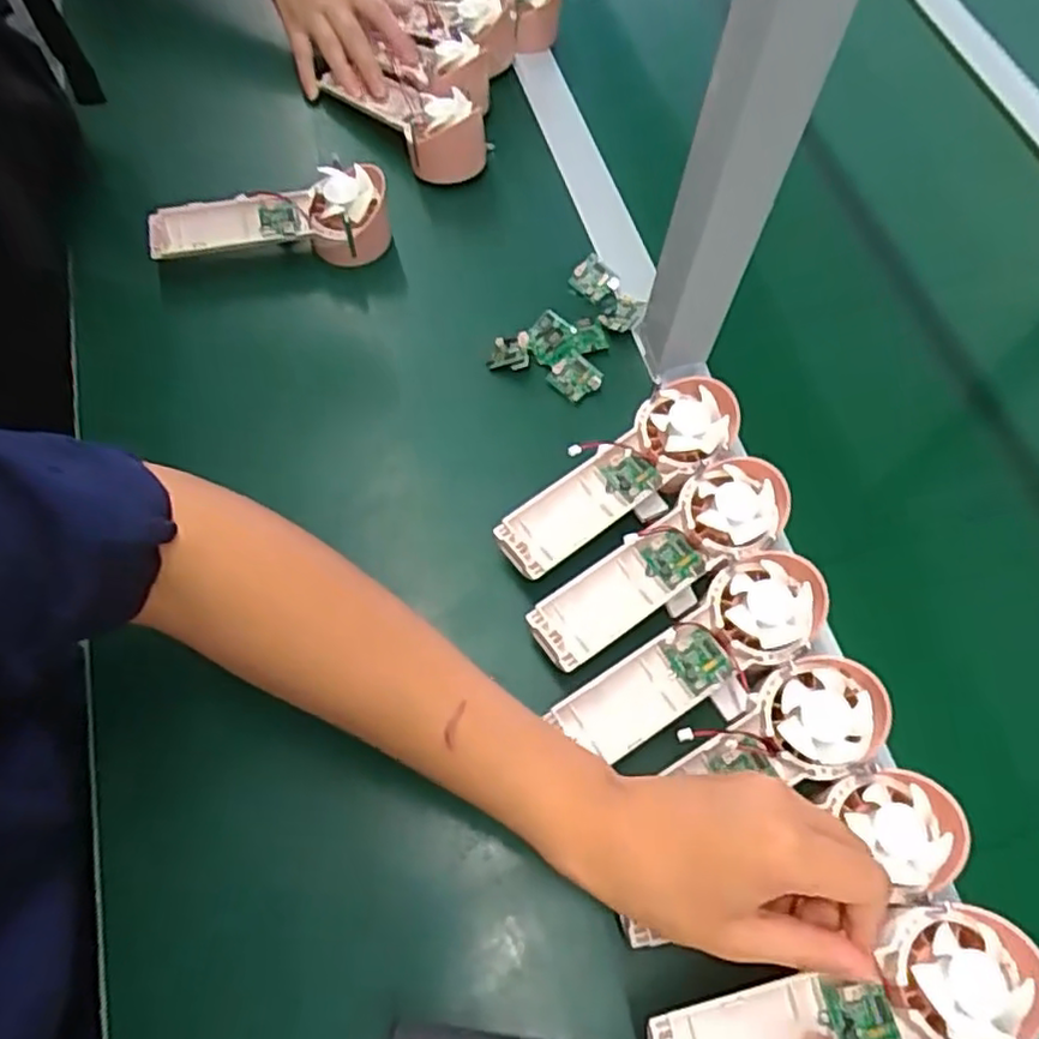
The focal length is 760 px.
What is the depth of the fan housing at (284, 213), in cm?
57.5
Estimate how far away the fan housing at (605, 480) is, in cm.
49.0
